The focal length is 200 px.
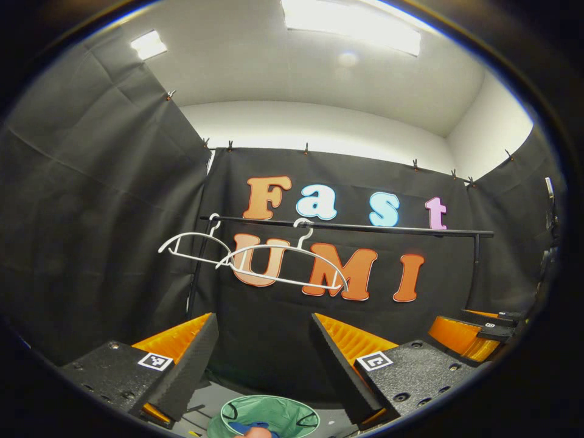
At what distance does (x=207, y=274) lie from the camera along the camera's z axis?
1.007 metres

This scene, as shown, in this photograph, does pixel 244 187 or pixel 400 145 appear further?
pixel 400 145

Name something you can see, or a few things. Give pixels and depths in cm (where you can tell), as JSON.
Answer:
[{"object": "round green laundry hamper", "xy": [292, 410]}, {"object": "black rail", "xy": [365, 229], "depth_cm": 45.2}]

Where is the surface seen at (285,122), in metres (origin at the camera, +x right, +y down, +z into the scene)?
(-0.038, -1.261, 1.995)

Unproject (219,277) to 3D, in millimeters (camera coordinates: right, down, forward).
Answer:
(-404, 384, 1009)

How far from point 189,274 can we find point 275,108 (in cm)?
230.7

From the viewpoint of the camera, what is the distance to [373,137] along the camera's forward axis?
1.846 m

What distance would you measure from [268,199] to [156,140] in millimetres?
710

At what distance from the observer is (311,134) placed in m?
1.907

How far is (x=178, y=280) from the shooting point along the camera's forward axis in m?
0.901

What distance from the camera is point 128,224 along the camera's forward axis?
0.575 m

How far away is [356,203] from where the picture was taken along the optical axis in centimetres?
102.6

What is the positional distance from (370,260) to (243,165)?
3.303ft

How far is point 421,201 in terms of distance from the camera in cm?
98.5

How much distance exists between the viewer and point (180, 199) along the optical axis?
951mm

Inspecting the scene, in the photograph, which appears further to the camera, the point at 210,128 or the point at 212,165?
the point at 210,128

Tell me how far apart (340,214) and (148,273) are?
3.347ft

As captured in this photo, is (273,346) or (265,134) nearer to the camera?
(273,346)
